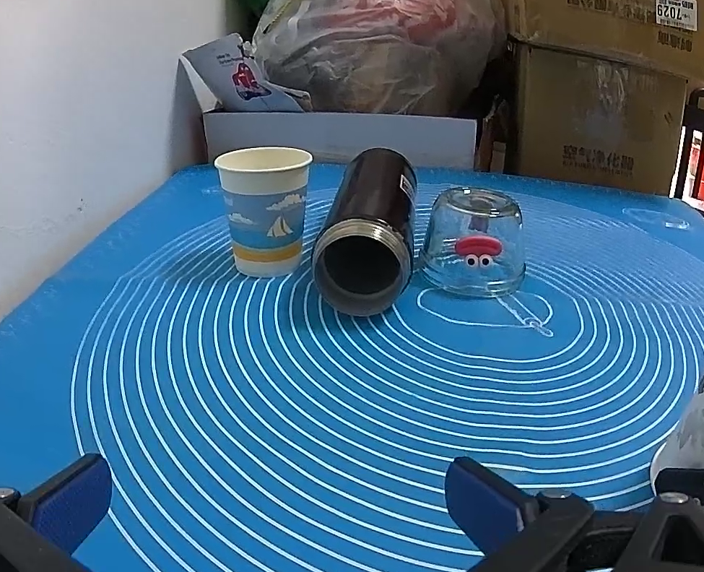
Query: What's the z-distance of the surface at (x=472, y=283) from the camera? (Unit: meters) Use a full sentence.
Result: The surface at (x=472, y=283) lies at roughly 0.382 m from the camera.
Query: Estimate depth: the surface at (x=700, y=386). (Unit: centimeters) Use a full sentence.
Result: The surface at (x=700, y=386) lies at roughly 20.5 cm from the camera.
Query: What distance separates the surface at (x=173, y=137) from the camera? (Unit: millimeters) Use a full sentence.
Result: The surface at (x=173, y=137) appears at a camera distance of 672 mm.
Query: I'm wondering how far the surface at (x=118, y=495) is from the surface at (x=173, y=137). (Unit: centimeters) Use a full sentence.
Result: The Euclidean distance from the surface at (x=173, y=137) to the surface at (x=118, y=495) measures 56.2 cm.
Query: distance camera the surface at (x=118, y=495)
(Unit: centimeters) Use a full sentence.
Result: The surface at (x=118, y=495) sits 21.2 cm from the camera.
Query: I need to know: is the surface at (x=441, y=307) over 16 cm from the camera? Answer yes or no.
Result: Yes.
